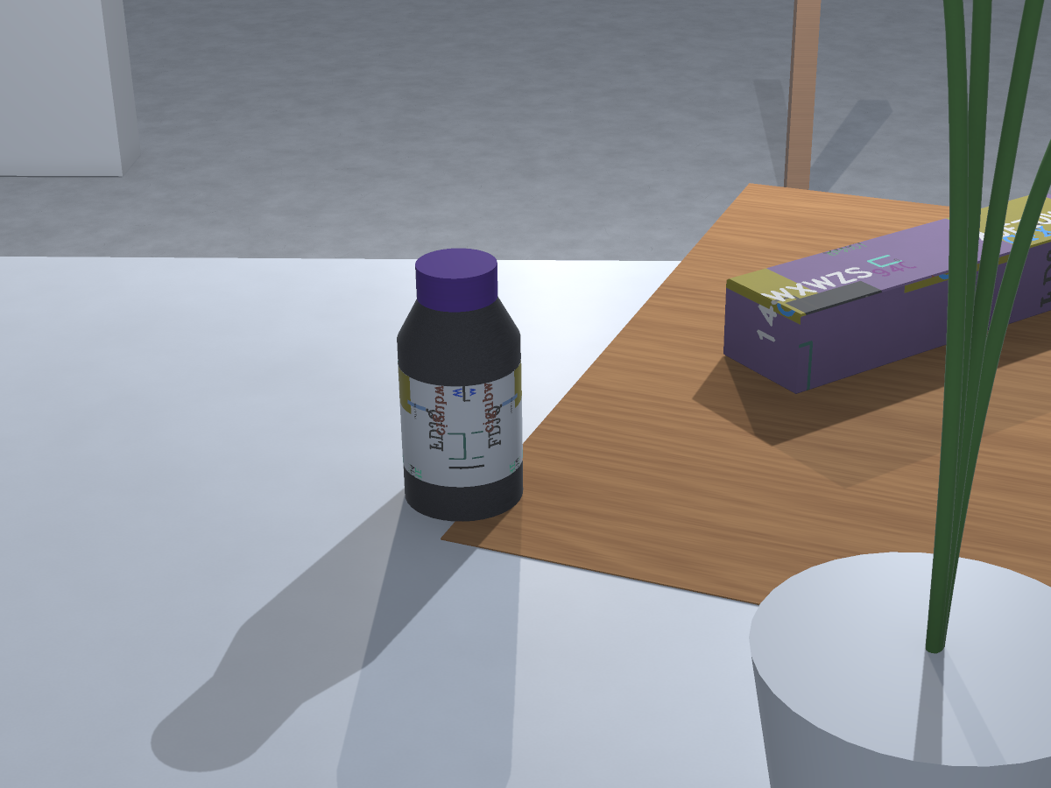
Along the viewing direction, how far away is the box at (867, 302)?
73.3 centimetres
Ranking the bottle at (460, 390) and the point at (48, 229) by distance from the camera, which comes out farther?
the point at (48, 229)
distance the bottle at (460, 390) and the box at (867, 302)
21.4 centimetres
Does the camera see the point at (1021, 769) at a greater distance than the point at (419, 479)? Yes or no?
no
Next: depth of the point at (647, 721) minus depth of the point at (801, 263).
-23.9 centimetres
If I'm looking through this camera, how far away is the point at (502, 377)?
61.8 centimetres
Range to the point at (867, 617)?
43.1 centimetres
